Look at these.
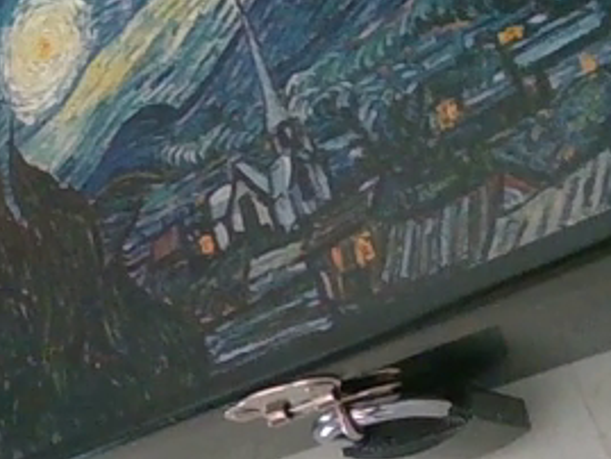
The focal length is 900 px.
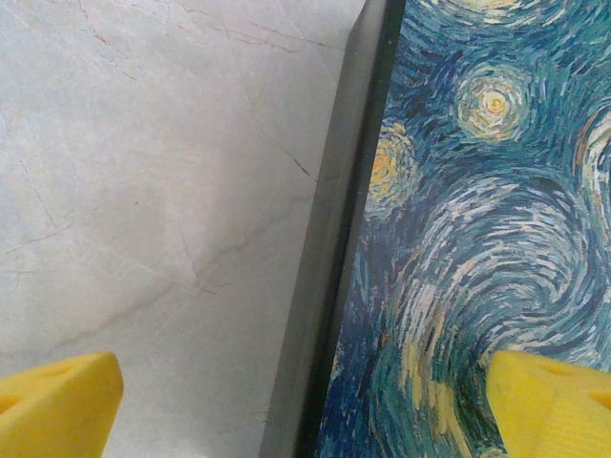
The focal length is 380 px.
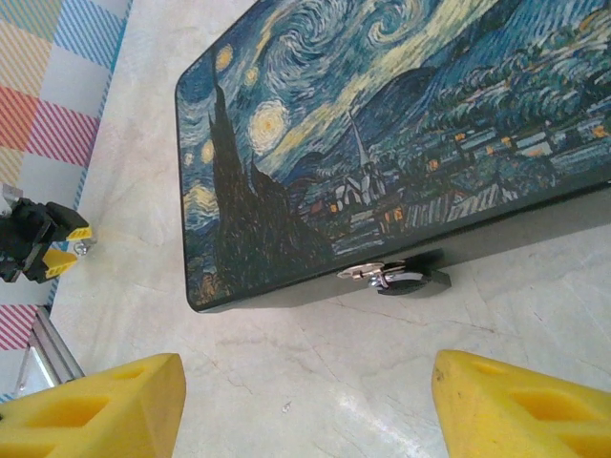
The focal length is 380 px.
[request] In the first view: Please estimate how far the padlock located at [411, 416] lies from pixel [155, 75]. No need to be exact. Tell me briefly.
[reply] ~3 inches
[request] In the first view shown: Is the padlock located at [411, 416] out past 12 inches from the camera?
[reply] no
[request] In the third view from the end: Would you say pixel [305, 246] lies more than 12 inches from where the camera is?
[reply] no
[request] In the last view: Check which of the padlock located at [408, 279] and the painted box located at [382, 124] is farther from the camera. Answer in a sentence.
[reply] The padlock is the farther one.
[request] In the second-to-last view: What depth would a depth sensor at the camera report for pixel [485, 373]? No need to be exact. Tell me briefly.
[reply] Roughly 4 inches from the viewpoint.
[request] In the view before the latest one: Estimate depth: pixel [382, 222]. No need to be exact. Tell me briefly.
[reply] Close to 4 inches.
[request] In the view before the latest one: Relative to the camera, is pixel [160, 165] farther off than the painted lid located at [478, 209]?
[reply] yes
